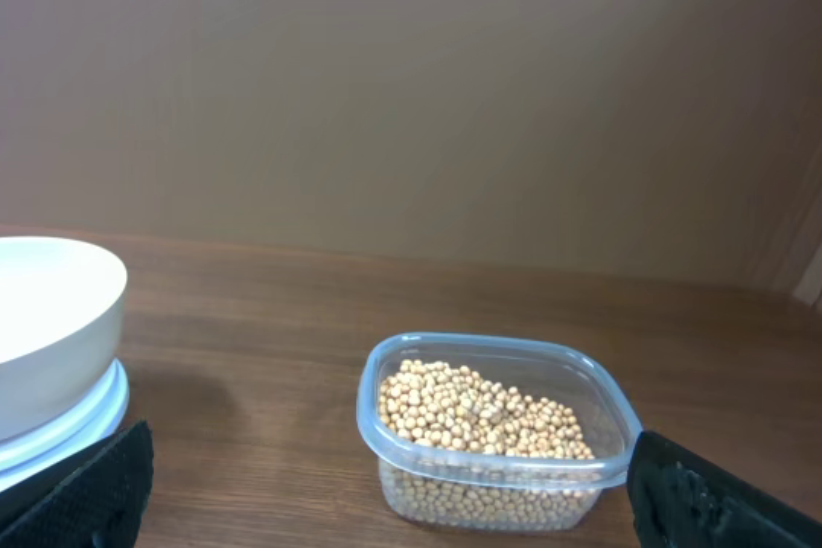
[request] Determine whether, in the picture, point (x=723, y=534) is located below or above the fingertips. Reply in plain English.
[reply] Point (x=723, y=534) appears below the fingertips in the picture.
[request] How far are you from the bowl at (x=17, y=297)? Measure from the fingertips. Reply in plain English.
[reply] approx 37.5 cm
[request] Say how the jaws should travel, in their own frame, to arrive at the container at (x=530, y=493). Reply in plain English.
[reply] That's 7.2 cm right, 14.2 cm down and 11.6 cm forward.
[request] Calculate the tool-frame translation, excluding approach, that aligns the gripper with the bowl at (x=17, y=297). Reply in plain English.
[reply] The alignment correction needed for the bowl at (x=17, y=297) in the end effector's frame is 27.2 cm left and 9.2 cm down.
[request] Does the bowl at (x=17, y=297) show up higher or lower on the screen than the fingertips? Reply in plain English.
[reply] In the camera image, the bowl at (x=17, y=297) appears higher than the fingertips.
